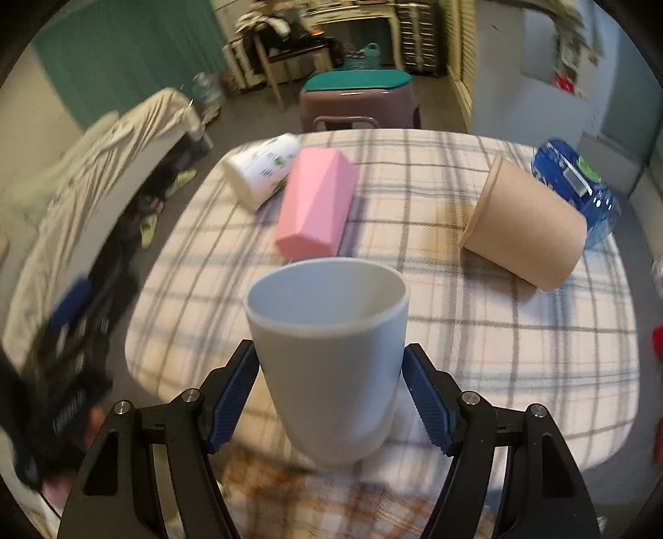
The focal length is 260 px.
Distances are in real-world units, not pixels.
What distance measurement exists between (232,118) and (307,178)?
2182 mm

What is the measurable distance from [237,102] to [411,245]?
268.0 cm

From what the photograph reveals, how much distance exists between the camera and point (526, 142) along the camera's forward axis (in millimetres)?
830

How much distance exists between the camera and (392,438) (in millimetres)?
147

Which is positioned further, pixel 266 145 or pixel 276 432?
pixel 266 145

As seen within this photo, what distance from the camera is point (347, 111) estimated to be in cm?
56.3

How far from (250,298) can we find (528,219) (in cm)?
17.0

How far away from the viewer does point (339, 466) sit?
0.143 meters

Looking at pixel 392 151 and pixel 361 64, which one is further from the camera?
pixel 361 64

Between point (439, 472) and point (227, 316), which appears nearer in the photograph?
point (439, 472)

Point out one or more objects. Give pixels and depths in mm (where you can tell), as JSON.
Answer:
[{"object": "white printed cup", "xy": [262, 170], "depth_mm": 240}, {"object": "blue bottle pack", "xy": [576, 186]}, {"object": "grey cup", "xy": [331, 353], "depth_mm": 76}, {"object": "pink faceted cup", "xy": [316, 207], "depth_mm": 193}, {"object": "plaid tablecloth", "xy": [476, 339], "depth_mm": 166}, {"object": "brown paper cup", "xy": [528, 226], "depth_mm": 128}]

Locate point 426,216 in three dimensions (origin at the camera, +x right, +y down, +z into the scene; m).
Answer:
(0.091, -0.059, 0.228)

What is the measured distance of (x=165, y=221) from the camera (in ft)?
3.951

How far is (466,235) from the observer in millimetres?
159

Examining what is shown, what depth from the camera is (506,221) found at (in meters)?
0.135

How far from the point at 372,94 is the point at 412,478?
2.327 ft

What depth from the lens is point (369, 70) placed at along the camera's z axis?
0.587m

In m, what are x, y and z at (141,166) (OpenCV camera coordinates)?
(-1.058, -0.626, 1.029)
